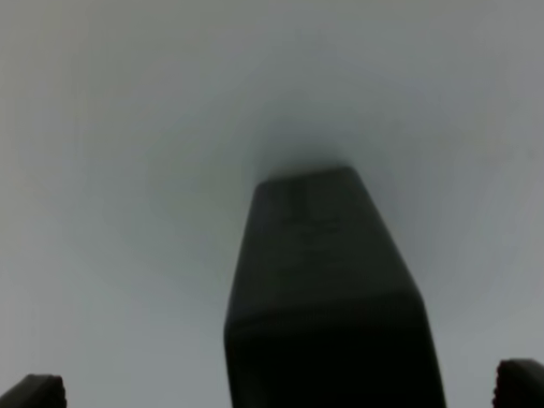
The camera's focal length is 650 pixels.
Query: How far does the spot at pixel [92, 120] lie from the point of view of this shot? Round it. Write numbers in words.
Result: Twenty-one centimetres
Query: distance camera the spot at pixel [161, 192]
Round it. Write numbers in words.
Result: Twenty-two centimetres
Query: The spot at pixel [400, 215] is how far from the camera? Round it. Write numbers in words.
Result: Twenty-two centimetres
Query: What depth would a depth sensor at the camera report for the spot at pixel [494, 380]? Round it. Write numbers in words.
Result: Twenty-three centimetres
